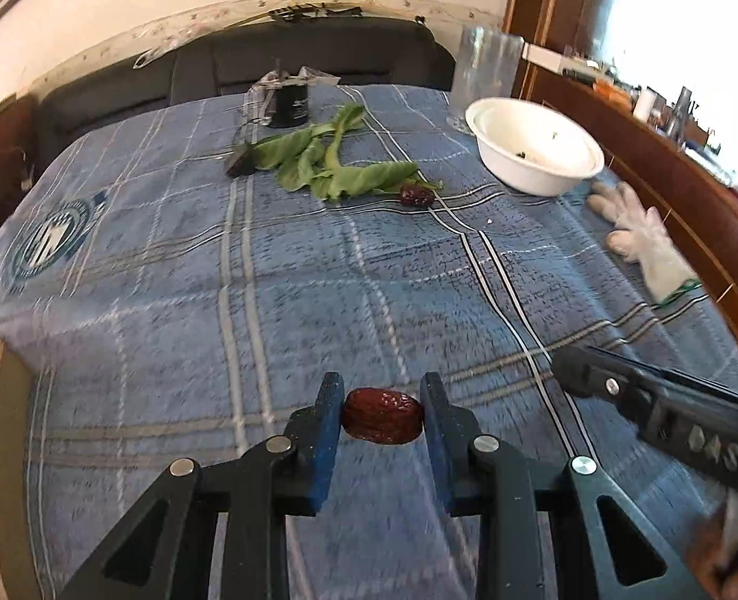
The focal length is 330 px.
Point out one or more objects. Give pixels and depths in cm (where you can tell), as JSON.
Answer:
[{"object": "white work glove", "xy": [638, 232], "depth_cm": 22.1}, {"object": "black can", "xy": [289, 104], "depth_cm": 32.4}, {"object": "wrinkled red date", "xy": [382, 421], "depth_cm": 9.9}, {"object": "black clip", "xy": [240, 163], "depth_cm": 26.1}, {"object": "clear glass", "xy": [482, 72]}, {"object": "blue plaid cloth", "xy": [277, 311], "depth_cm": 17.2}]

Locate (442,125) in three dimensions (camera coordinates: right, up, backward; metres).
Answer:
(0.094, 0.227, -0.373)

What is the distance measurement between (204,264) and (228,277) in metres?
0.024

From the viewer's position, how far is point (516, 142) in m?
0.312

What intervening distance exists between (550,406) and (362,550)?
0.392ft

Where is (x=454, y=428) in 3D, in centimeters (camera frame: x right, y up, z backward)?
(2.3, -3.5, -8.1)

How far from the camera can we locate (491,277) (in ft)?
0.657

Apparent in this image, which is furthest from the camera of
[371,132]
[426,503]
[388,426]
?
[371,132]

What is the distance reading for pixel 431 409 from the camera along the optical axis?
0.305 feet

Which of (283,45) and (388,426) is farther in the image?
(283,45)

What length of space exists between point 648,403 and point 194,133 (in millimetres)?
489

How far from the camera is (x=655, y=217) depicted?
9.81 inches

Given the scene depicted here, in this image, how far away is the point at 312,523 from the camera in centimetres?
11.2

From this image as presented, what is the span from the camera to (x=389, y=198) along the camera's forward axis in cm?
24.9

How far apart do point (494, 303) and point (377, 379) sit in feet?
0.293

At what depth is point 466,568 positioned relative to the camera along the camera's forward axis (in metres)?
0.099

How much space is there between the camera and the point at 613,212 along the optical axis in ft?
0.837

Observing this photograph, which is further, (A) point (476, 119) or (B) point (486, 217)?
(A) point (476, 119)
